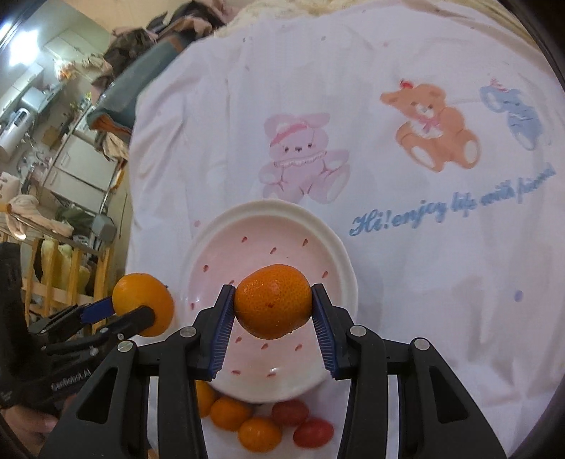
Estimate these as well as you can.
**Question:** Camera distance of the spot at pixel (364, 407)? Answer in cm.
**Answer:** approx. 4.1 centimetres

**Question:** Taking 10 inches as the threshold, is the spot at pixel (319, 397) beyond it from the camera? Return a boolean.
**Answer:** false

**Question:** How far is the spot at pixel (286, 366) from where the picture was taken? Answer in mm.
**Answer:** approx. 173 millimetres

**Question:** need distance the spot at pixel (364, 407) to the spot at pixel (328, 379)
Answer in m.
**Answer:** approx. 0.139 metres

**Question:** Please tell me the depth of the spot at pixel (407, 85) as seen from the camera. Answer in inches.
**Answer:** approx. 8.1 inches

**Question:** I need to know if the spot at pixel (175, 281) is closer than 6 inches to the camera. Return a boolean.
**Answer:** false

